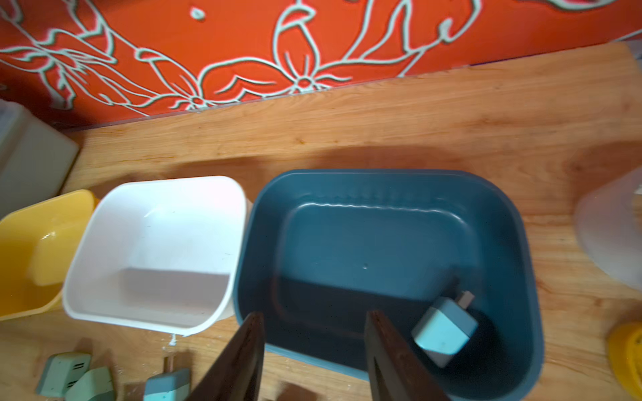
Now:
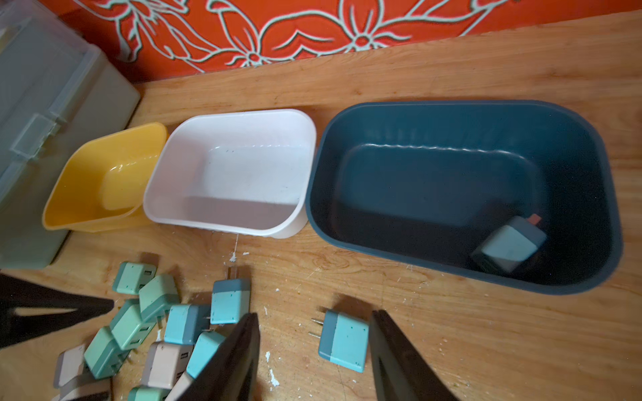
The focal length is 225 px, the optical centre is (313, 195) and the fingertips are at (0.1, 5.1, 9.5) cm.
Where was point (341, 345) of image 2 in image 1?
out of view
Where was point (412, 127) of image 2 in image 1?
[349, 189]
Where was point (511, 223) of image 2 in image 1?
[442, 308]
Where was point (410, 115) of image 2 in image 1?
[343, 180]
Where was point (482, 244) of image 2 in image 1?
[414, 332]
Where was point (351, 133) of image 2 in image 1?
[289, 196]
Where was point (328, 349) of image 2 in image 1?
out of view
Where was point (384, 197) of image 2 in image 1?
[326, 265]
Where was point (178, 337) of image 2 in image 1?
out of view
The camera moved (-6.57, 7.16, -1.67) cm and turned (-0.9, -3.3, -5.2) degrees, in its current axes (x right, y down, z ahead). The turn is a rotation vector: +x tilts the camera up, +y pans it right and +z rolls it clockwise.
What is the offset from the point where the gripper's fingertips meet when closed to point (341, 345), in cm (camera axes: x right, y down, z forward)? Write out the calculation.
Match in image 1: out of view, so can't triangulate
Estimated depth ≈ 21.9 cm
Right of the camera ≈ 2.7 cm
Down from the camera ≈ 13.7 cm
Offset = (right, down, depth) - fingertips = (2.7, 13.7, 21.9) - (0.1, 5.1, 9.5) = (2.6, 8.6, 12.4) cm
Would closing now pinch that exact spot? no
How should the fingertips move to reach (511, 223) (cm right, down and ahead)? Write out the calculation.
Match in image 1: (442, 308)
Lens distortion: small
With the camera's turn undone = (442, 308) rotated by (0.9, 3.3, 5.2) degrees = (448, 319)
Shift in y = 319 - 223 = 96 px
Pixels from centre = 319 - 195 = 124 px
Depth = (focal length · move down - pixels from centre · move ahead) / shift = (225 · 7.16 - 124 · (-1.67)) / 96 = (1611 - (-207.08)) / 96 = 1818.08 / 96 = 18.9 cm
Right of the camera = (x - centre x) · depth / focal length = (511 - 313) · 18.9 / 225 = 16.6 cm
Down from the camera = (y - centre y) · depth / focal length = (223 - 195) · 18.9 / 225 = 2.4 cm
Offset = (right, down, depth) - fingertips = (16.6, 2.4, 18.9) - (0.1, 5.1, 9.5) = (16.5, -2.7, 9.4) cm
Would closing now pinch that exact spot? no
